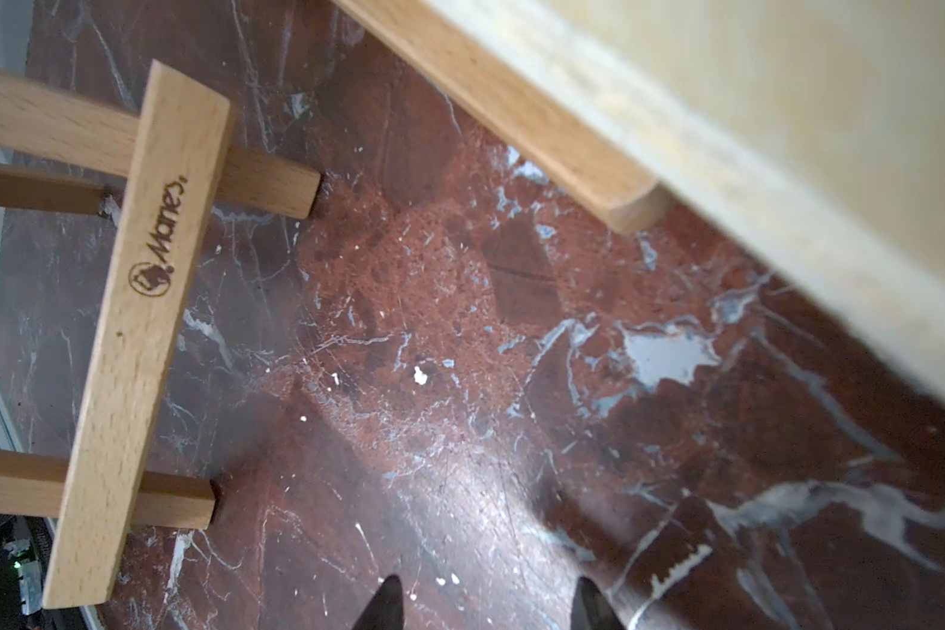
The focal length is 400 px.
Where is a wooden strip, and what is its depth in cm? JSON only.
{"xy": [187, 116], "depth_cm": 11.5}
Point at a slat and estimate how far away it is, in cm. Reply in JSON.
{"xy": [583, 163], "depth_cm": 7.4}
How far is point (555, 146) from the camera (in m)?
0.077
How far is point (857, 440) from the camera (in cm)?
8.5
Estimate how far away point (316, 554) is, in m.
0.169
